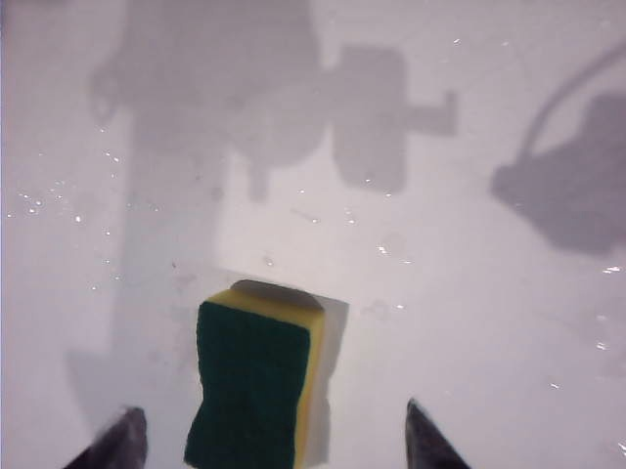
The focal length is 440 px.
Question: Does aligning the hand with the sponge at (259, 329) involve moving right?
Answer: No.

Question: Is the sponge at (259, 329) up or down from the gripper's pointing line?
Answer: Down.

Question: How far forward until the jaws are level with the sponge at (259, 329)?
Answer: 11.5 cm.

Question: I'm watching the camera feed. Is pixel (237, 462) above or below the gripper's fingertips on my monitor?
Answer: Below.

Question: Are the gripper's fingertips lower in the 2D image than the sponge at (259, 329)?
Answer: Yes.

